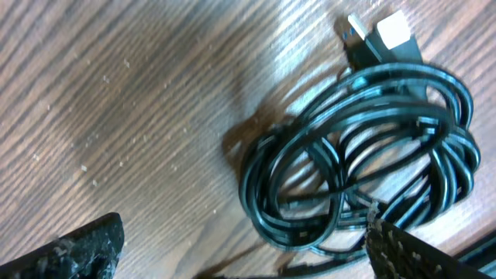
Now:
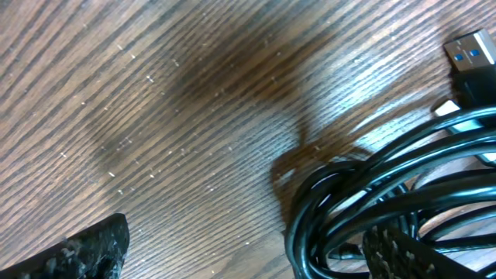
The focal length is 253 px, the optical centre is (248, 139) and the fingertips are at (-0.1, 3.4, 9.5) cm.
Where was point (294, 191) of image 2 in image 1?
[241, 157]
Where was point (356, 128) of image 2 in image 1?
[284, 99]
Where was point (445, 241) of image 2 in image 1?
[363, 176]
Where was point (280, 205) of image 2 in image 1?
[235, 173]
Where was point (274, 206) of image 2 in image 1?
[231, 175]
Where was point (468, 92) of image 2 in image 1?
[356, 60]
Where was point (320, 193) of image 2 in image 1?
[261, 155]
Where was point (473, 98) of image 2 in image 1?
[361, 64]
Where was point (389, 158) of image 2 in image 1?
[308, 116]
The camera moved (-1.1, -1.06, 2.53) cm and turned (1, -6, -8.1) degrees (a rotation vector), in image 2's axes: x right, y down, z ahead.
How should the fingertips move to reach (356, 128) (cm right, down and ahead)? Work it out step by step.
Match in image 1: (284, 99)
Lens distortion: small
Corrected for the turn = (284, 99) rotated by (-1, 6, 8.1) degrees = (316, 110)
Parallax in x = 316 − 356 = -40 px
Pixels from centre = 316 − 248 = 68 px
Depth = (focal length × move right − pixels from centre × move ahead) ÷ parallax = (253 × (-1.1) − 68 × 2.53) ÷ (-40) = (-278.3 − 172.04) ÷ (-40) = -450.34 ÷ (-40) = 11.3 cm
Right of the camera = (x − centre x) × depth ÷ focal length = (356 − 248) × 11.3 ÷ 253 = 4.8 cm
Down from the camera = (y − centre y) × depth ÷ focal length = (128 − 139) × 11.3 ÷ 253 = -0.5 cm
From the fingertips = (right, down, depth) − fingertips = (4.8, -0.5, 11.3) − (-0.1, 3.4, 9.5) = (4.9, -3.9, 1.8) cm
Between the fingers? no
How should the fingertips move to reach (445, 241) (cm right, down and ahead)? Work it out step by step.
Match in image 1: (363, 176)
Lens distortion: small
Corrected for the turn = (363, 176) rotated by (-1, 6, 8.1) degrees = (390, 201)
Parallax in x = 390 − 445 = -55 px
Pixels from centre = 390 − 248 = 142 px
Depth = (focal length × move right − pixels from centre × move ahead) ÷ parallax = (253 × (-1.1) − 142 × 2.53) ÷ (-55) = (-278.3 − 359.26) ÷ (-55) = -637.56 ÷ (-55) = 11.6 cm
Right of the camera ≈ 9.2 cm
Down from the camera ≈ 4.7 cm
From the fingertips = (right, down, depth) − fingertips = (9.2, 4.7, 11.6) − (-0.1, 3.4, 9.5) = (9.3, 1.3, 2.1) cm
Between the fingers? no
